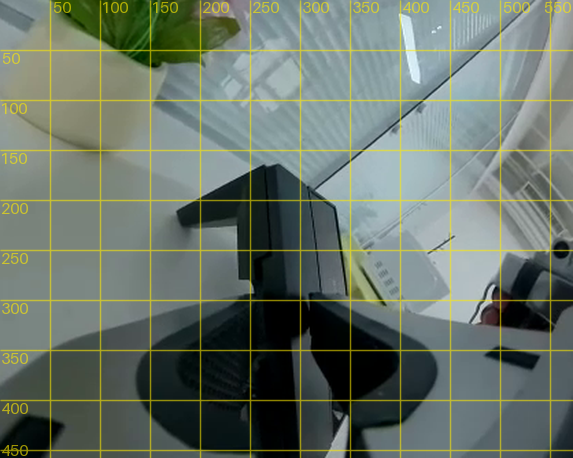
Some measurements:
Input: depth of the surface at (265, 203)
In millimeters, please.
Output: 108
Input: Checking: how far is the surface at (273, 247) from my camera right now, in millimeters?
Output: 105
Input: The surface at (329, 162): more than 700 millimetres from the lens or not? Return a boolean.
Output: false
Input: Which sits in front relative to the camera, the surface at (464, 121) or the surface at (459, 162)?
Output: surface at (464, 121)
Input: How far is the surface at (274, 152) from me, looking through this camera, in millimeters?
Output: 420
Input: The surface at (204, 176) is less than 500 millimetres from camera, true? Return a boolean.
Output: true
